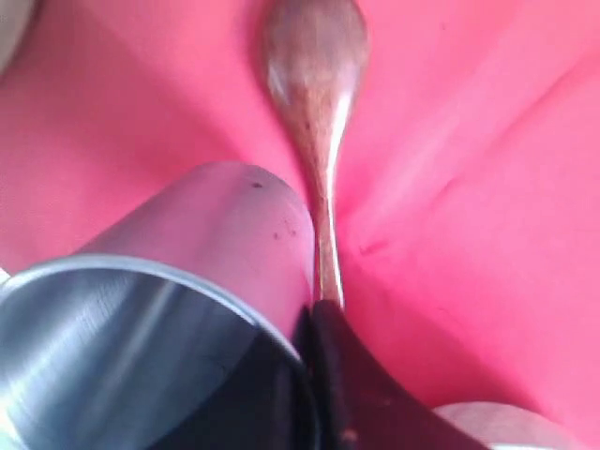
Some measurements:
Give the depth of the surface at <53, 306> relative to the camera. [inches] 4.5
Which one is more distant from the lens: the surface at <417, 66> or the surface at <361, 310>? surface at <361, 310>
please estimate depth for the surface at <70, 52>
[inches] 7.3
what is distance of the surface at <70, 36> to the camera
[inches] 7.2
